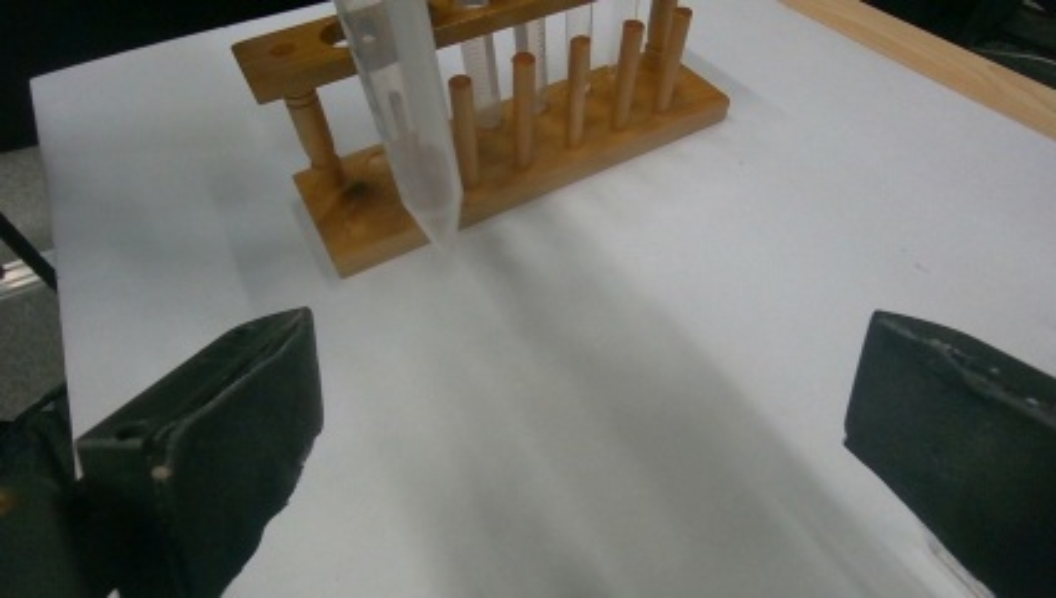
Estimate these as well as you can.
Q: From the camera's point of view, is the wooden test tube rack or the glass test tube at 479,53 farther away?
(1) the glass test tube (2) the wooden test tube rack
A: (2) the wooden test tube rack
